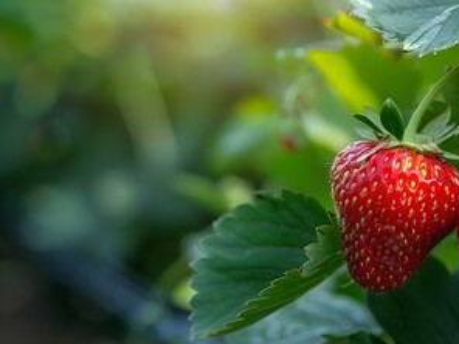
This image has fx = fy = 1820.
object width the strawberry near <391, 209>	3.7 cm
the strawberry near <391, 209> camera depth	46.9 cm
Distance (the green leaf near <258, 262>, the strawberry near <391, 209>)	6.7 cm
